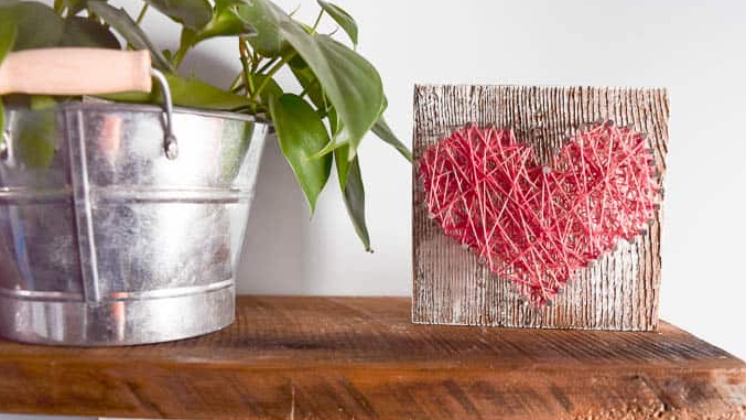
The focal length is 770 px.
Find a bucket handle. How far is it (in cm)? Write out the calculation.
Position in the image: (84, 76)
Edge pixels: (2, 63), (170, 94)
Span in pixels = √((170 − 2)² + (94 − 63)²) = 171 px
True span ≈ 8.0 cm
Distance = focal length × true span ÷ span in pixels = 770 × 8.0 ÷ 171 = 36.0 cm
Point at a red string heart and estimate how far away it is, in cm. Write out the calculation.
Position in the image: (540, 201)
Edge pixels: (428, 201), (659, 198)
Span in pixels = √((659 − 428)² + (201 − 198)²) = 231 px
True span ≈ 13.7 cm
Distance = focal length × true span ÷ span in pixels = 770 × 13.7 ÷ 231 = 45.7 cm
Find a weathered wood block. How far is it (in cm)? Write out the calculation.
Position in the image: (544, 131)
Edge pixels: (527, 87), (542, 325)
Span in pixels = √((542 − 527)² + (325 − 87)²) = 238 px
True span ≈ 14.5 cm
Distance = focal length × true span ÷ span in pixels = 770 × 14.5 ÷ 238 = 46.9 cm
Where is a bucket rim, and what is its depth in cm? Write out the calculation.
Position in the image: (141, 109)
Edge pixels: (7, 107), (271, 122)
Span in pixels = √((271 − 7)² + (122 − 107)²) = 264 px
True span ≈ 13.3 cm
Distance = focal length × true span ÷ span in pixels = 770 × 13.3 ÷ 264 = 38.8 cm
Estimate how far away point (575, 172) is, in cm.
44.8
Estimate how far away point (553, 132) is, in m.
0.460
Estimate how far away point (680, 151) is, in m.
0.571
